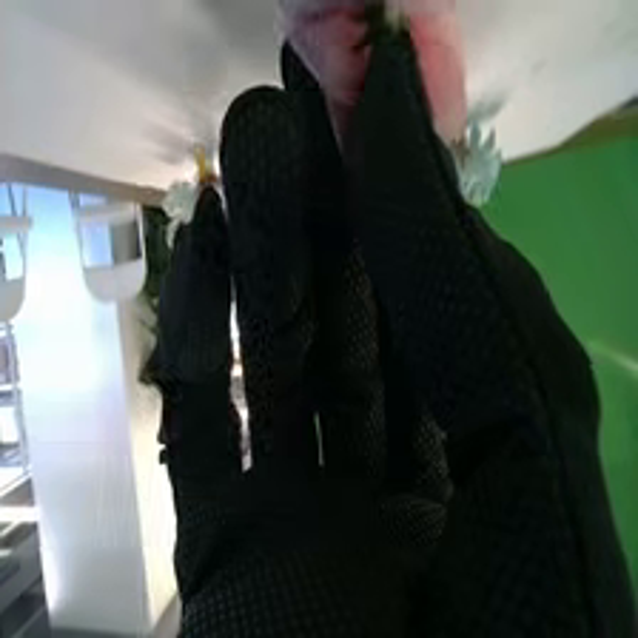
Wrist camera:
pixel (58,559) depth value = 9.2 ft
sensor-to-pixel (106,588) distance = 9.1 ft
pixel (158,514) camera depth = 9.6 ft
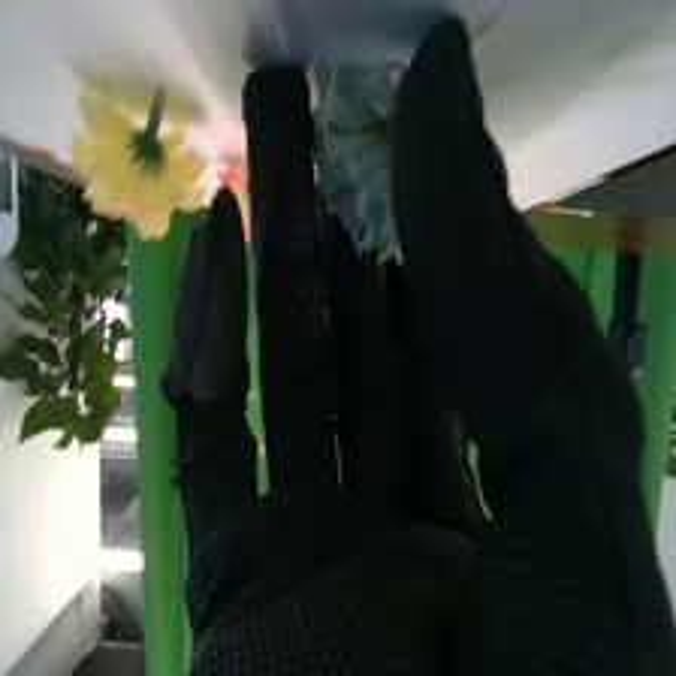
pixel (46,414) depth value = 7.7 ft
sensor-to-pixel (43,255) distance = 7.4 ft
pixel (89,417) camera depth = 8.2 ft
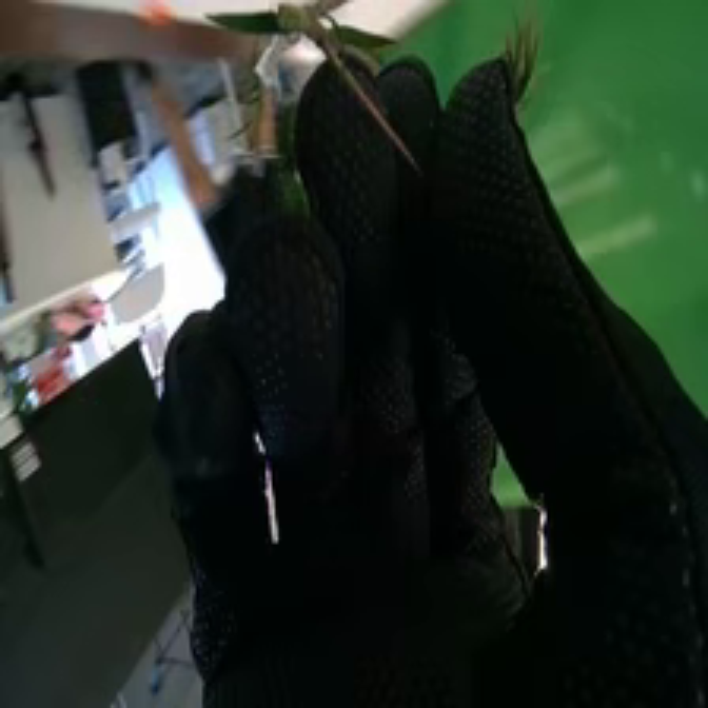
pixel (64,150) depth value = 5.6 ft
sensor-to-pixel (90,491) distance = 2.3 ft
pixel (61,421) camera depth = 2.3 ft
